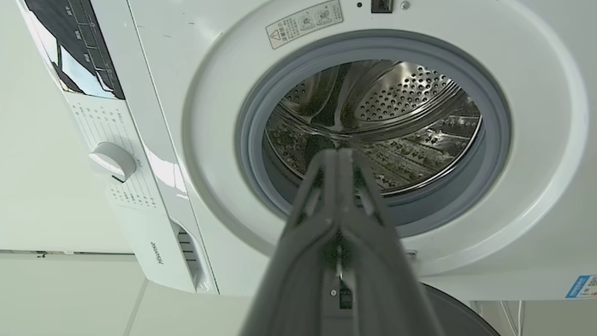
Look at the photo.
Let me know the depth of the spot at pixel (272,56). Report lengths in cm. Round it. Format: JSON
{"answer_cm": 45}
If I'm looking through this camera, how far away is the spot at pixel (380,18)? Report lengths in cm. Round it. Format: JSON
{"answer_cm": 41}
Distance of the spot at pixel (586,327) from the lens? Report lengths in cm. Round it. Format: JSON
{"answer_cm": 89}
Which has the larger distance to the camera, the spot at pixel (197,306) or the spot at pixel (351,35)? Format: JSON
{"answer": "spot at pixel (197,306)"}
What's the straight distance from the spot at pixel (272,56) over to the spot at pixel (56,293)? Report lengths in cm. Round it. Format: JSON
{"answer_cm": 164}
